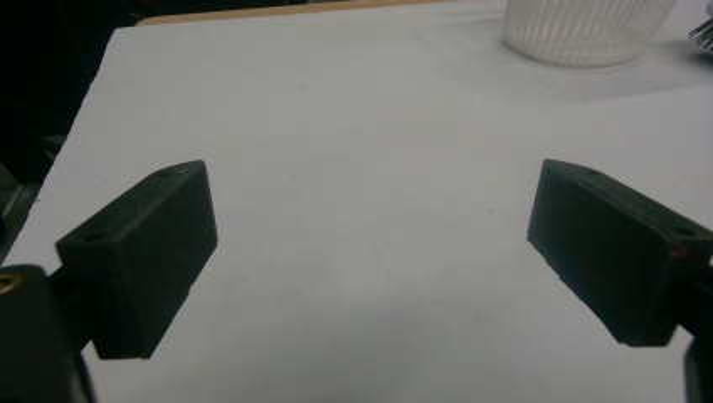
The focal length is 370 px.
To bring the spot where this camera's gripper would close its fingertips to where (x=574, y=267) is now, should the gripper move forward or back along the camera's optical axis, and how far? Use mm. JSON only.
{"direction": "back", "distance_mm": 22}

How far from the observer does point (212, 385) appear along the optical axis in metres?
0.119

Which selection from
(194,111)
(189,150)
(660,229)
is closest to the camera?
(660,229)

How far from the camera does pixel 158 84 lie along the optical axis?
10.75 inches

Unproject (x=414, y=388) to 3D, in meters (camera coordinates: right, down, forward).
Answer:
(0.019, 0.062, 0.121)

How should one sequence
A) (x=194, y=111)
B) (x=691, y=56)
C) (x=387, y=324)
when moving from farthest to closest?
(x=691, y=56)
(x=194, y=111)
(x=387, y=324)

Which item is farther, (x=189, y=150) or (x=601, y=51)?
(x=601, y=51)

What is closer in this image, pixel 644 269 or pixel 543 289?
pixel 644 269

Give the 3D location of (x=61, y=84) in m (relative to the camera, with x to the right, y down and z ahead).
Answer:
(-0.924, -0.367, 1.131)

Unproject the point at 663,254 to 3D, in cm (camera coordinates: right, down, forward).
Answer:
(5.4, 0.9, 6.3)

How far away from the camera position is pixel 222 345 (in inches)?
5.09

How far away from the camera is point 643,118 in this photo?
25.1cm

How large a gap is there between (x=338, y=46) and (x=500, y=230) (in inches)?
9.33

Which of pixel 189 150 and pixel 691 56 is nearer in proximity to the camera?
pixel 189 150

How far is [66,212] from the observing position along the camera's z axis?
17.8 centimetres

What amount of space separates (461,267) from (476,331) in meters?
0.029

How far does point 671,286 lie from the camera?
63 mm

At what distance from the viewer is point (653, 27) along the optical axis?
0.292 m

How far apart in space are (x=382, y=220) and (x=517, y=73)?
20.5 cm

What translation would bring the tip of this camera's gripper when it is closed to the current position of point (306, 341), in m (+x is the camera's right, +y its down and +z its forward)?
(-0.023, 0.055, 0.024)

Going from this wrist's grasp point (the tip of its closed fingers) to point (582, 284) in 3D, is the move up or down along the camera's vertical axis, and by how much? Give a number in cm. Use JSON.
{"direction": "down", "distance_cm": 2.4}

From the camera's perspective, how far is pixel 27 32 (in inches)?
41.04

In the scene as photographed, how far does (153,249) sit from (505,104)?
25.2 cm

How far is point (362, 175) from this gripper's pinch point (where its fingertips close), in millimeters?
93

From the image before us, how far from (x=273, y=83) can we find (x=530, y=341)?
9.40 inches

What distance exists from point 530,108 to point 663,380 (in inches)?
7.25

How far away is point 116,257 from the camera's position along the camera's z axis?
0.198 ft
